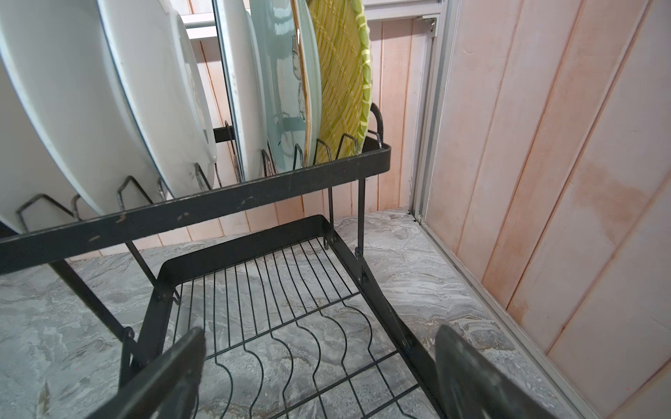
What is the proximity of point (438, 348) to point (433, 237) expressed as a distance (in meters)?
0.494

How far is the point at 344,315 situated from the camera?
1.062 feet

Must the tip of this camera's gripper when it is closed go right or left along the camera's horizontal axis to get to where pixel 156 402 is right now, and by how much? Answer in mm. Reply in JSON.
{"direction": "left", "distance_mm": 40}

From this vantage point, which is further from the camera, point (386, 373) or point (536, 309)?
point (536, 309)

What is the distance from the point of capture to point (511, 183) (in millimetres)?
341

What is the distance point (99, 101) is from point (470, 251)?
1.757ft

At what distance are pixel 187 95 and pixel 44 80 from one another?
0.214 feet

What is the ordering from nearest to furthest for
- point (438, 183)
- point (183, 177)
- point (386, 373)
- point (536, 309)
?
point (183, 177) → point (386, 373) → point (536, 309) → point (438, 183)

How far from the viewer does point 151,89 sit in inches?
5.07

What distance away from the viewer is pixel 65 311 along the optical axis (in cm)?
40.3

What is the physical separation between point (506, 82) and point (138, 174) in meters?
0.449

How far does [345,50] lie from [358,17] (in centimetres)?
3.7

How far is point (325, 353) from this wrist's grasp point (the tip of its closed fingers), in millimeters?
228

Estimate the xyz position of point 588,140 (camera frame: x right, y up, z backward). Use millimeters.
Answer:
(283, 64, -246)

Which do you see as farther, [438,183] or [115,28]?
[438,183]

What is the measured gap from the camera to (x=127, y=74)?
11.5cm

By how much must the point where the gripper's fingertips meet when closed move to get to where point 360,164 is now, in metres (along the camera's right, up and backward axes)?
(0.032, 0.080, -0.085)

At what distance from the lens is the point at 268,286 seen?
39.0 cm

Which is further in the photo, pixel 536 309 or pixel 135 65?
pixel 536 309

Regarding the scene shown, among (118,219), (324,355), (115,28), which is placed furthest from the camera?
(324,355)

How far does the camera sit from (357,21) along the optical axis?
165 mm

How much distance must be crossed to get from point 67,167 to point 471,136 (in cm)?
49.6

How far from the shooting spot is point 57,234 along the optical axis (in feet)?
0.415

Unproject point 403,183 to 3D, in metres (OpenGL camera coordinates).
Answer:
(0.205, 0.050, -0.570)

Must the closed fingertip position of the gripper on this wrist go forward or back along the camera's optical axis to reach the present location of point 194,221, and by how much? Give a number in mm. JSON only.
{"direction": "forward", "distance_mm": 57}

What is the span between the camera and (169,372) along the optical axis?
6.6cm

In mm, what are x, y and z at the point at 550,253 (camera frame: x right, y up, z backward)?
(293, -56, -295)
